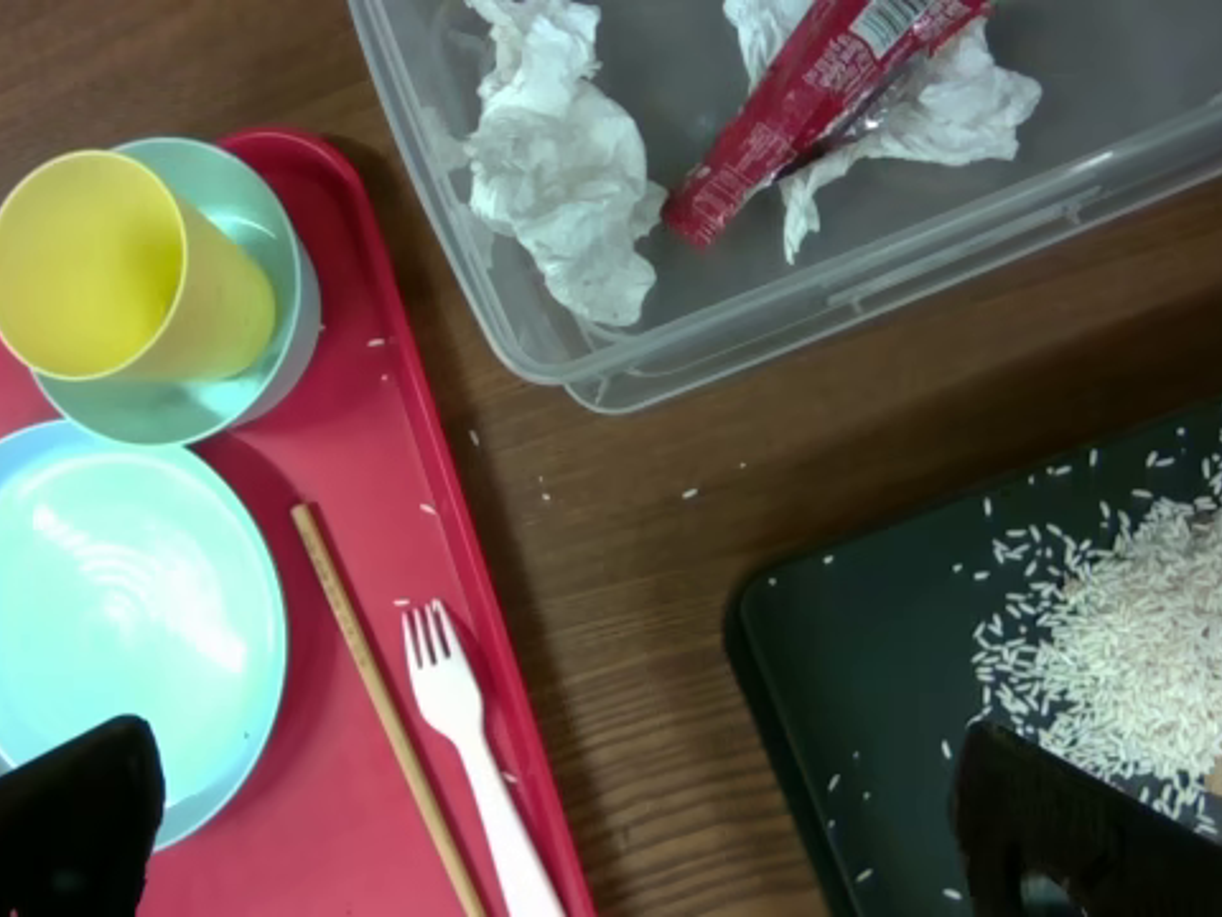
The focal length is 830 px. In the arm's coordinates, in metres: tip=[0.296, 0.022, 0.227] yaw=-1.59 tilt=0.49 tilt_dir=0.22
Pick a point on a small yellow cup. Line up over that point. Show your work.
Small yellow cup: pixel (131, 296)
Spot straight below the gripper: (633, 573)
Offset right in the picture ≈ -0.189 m
Offset up in the picture ≈ 0.105 m
Picture right, in the arm's axes = (cos(yaw), sin(yaw)) = (cos(-1.59), sin(-1.59)) = (-0.019, -1.000)
Picture up, in the arm's axes = (-sin(yaw), cos(yaw)) = (1.000, -0.019)
Move = offset right * picture right + offset up * picture up = -0.189 * (-0.019, -1.000) + 0.105 * (1.000, -0.019) = (0.109, 0.187) m
New position = tip + move = (0.296, 0.022) + (0.109, 0.187) = (0.405, 0.209) m
Length of the move = sqrt(0.109^2 + 0.187^2) = 0.216 m
Lined up to begin with (within 0.02 m)? 0.216 >= 0.02, so no
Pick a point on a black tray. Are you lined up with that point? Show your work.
Black tray: pixel (849, 625)
Spot straight below the gripper: (633, 573)
Offset right in the picture ≈ 0.081 m
Offset up in the picture ≈ -0.017 m
Picture right, in the arm's axes = (cos(yaw), sin(yaw)) = (cos(-1.59), sin(-1.59)) = (-0.019, -1.000)
Picture up, in the arm's axes = (-sin(yaw), cos(yaw)) = (1.000, -0.019)
Move = offset right * picture right + offset up * picture up = 0.081 * (-0.019, -1.000) + (-0.017) * (1.000, -0.019) = (-0.019, -0.081) m
New position = tip + move = (0.296, 0.022) + (-0.019, -0.081) = (0.277, -0.059) m
Length of the move = sqrt((-0.019)^2 + (-0.081)^2) = 0.083 m
Lined up (within 0.02 m)? 0.083 >= 0.02, so no
